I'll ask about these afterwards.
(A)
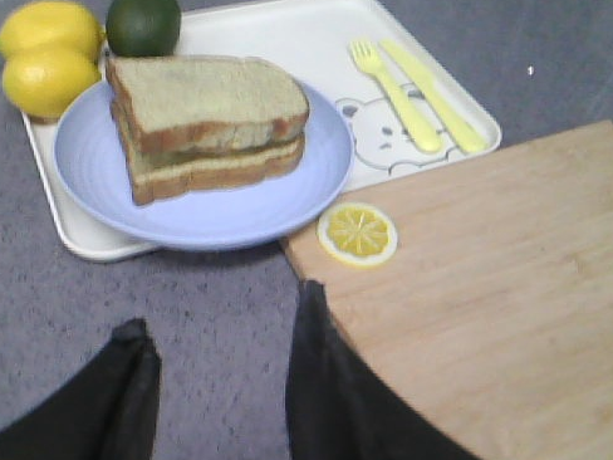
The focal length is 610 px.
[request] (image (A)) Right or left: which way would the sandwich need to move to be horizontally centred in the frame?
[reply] right
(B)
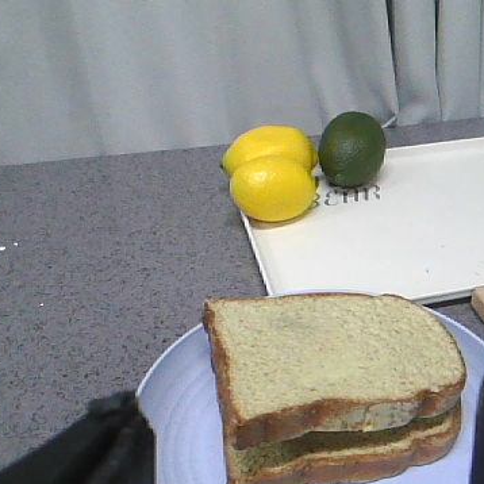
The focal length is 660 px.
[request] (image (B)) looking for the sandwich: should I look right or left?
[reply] right
